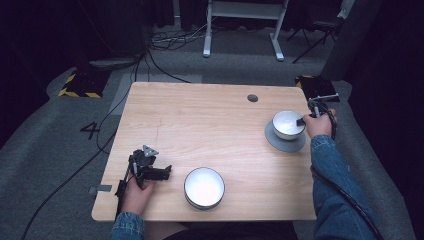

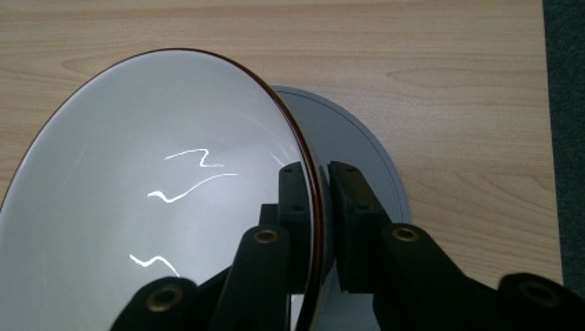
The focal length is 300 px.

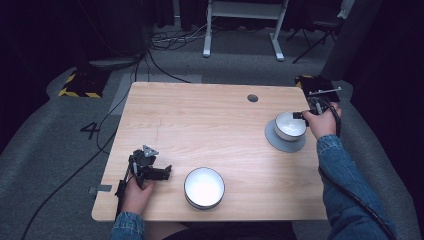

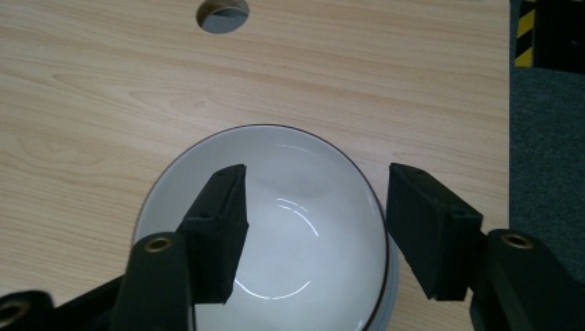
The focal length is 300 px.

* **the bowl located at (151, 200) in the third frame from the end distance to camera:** 17 cm
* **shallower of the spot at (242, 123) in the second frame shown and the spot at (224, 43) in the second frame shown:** the spot at (242, 123) in the second frame shown
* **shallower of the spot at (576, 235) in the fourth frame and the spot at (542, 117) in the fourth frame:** the spot at (576, 235) in the fourth frame
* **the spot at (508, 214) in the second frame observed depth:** 15 cm
